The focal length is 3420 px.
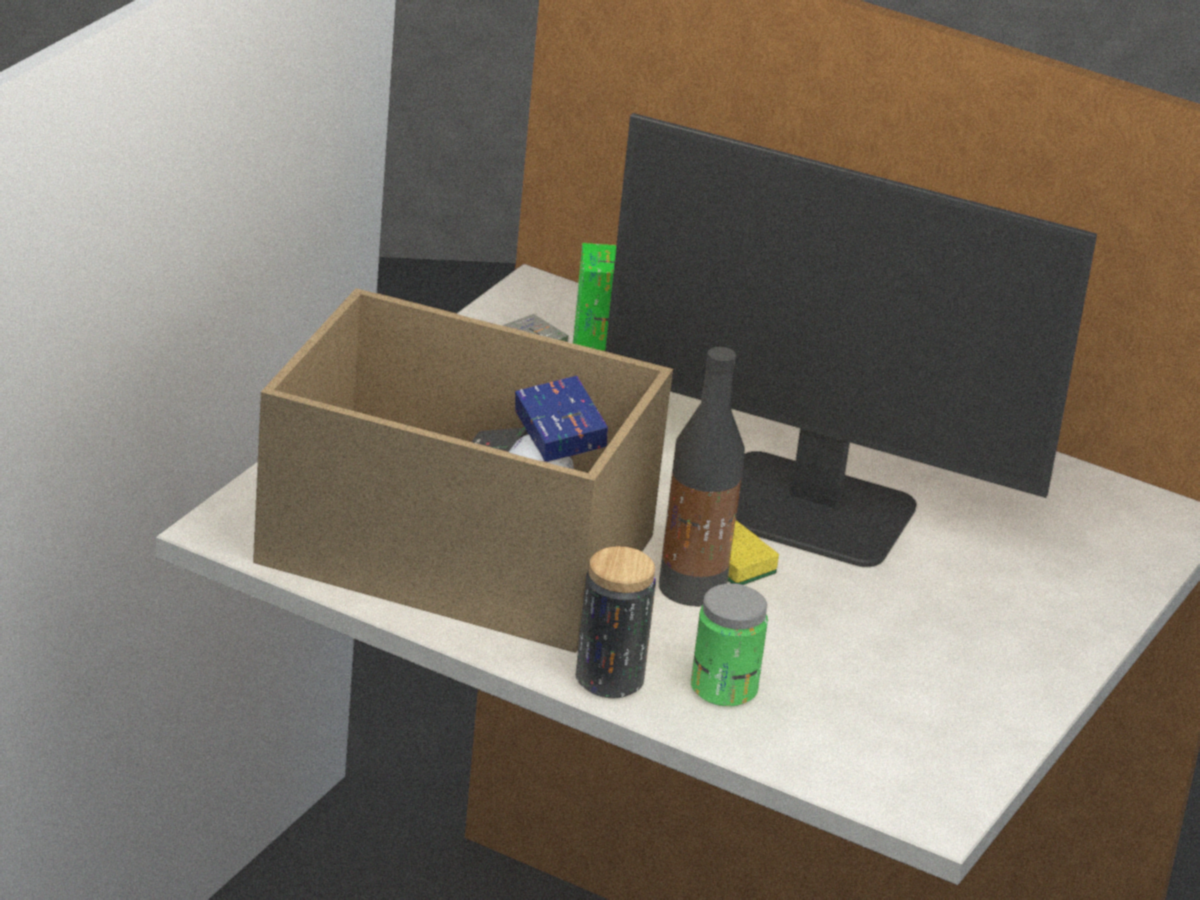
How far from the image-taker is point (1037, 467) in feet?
12.538

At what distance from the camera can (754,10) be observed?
408.5 centimetres

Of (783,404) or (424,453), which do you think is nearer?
(424,453)

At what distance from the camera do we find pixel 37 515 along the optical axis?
400.9 centimetres

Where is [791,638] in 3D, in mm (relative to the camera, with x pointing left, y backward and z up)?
(-209, -3743, -206)

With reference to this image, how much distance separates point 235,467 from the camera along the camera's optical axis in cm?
440.1

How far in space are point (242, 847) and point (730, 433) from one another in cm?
139.7

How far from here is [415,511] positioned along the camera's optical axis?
3664 millimetres

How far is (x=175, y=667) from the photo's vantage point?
4435mm

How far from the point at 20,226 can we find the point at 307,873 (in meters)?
1.353

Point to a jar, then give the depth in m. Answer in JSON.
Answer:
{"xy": [616, 622], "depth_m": 3.558}

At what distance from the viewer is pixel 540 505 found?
11.828 ft

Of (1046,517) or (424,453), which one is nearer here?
(424,453)

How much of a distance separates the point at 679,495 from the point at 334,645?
1.228 m

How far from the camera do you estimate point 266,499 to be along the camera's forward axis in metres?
3.724

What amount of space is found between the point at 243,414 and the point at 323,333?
620 millimetres

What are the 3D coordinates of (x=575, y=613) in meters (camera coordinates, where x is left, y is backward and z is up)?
(0.026, -3.656, -0.175)

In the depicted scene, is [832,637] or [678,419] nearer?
[832,637]
